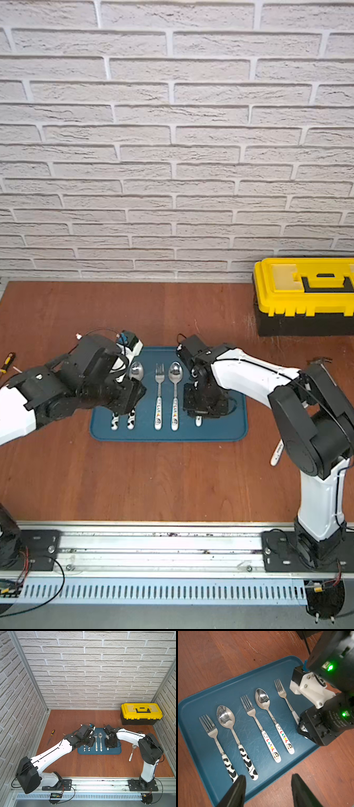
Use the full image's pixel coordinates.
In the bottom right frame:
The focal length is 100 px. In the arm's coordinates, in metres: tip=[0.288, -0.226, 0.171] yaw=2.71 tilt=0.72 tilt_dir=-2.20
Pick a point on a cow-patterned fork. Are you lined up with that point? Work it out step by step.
Cow-patterned fork: pixel (213, 731)
Where the gripper would land, going straight down: (259, 757)
Gap right in the picture ~ -0.111 m
Gap up in the picture ~ 0.058 m
Picture right, in the arm's axes = (cos(yaw), sin(yaw)) = (cos(2.71), sin(2.71)) = (-0.908, 0.418)
Picture up, in the arm's axes = (-sin(yaw), cos(yaw)) = (-0.418, -0.908)
Move = gap right * picture right + gap up * picture up = -0.111 * (-0.908, 0.418) + 0.058 * (-0.418, -0.908) = (0.077, -0.099) m
Target = tip + move = (0.288, -0.226) + (0.077, -0.099) = (0.365, -0.325) m
Distance to move = sqrt(0.077**2 + (-0.099)**2) = 0.125 m
Lined up (within 0.02 m)? 0.125 >= 0.02, so no
